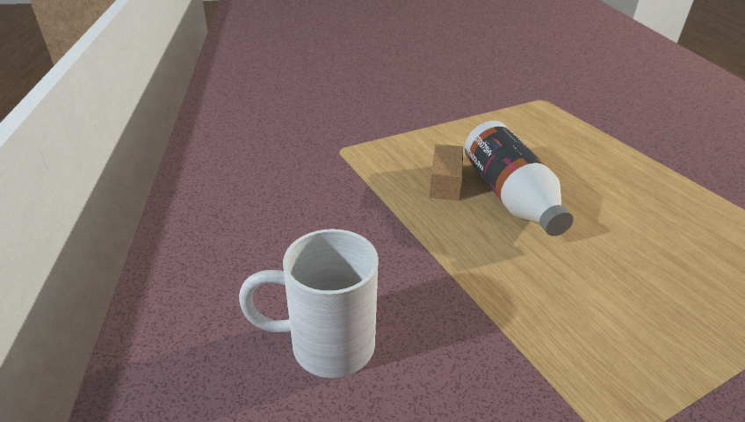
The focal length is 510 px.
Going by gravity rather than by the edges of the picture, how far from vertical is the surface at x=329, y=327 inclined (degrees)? 0
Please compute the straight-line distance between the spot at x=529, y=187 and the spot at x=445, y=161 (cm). 10.9
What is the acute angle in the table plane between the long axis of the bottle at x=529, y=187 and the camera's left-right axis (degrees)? 75
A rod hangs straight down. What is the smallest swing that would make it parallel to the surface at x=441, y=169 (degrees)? 90
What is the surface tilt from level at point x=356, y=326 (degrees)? 90
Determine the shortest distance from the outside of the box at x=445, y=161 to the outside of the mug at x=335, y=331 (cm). 19.8
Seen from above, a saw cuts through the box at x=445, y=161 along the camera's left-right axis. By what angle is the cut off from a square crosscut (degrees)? 8
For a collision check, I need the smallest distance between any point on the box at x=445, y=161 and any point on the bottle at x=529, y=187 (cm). 0.4
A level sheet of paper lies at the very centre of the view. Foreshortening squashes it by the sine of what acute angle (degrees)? 37
